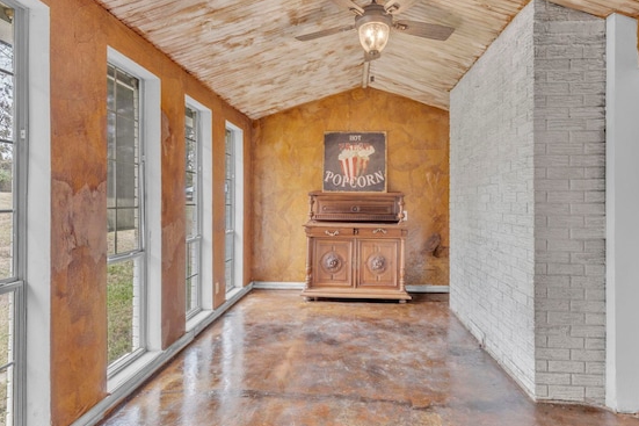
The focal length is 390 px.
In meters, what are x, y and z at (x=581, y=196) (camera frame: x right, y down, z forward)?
(1.79, -0.11, 2.60)

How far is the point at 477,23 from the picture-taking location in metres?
3.20

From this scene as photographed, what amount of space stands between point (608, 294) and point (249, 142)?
492 centimetres

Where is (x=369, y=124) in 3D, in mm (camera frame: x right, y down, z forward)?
(772, -1359, 5982)

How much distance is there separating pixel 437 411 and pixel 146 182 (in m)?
2.79

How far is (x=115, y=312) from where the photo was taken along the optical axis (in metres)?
3.08

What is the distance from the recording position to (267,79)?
4.63m

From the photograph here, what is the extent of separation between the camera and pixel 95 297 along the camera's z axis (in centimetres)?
255

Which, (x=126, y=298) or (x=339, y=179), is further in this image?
(x=339, y=179)

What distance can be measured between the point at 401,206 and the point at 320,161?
1.44 meters

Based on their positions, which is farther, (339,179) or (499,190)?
(339,179)

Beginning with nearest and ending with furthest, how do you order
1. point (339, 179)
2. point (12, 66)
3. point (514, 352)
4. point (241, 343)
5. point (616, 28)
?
point (12, 66) < point (616, 28) < point (514, 352) < point (241, 343) < point (339, 179)

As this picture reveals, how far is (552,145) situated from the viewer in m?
2.63

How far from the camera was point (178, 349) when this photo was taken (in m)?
3.66

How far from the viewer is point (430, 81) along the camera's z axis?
4.87 metres

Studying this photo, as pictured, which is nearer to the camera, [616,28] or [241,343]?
[616,28]

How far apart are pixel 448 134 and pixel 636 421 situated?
427cm

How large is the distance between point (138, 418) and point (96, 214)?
51.6 inches

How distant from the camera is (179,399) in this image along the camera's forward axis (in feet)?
9.27

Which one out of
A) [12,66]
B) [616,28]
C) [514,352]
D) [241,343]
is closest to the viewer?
[12,66]

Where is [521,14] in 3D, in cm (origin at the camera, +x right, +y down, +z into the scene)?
(150, -147, 281)

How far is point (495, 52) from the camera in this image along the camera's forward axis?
3.32 m

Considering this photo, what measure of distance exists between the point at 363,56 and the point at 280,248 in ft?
10.3
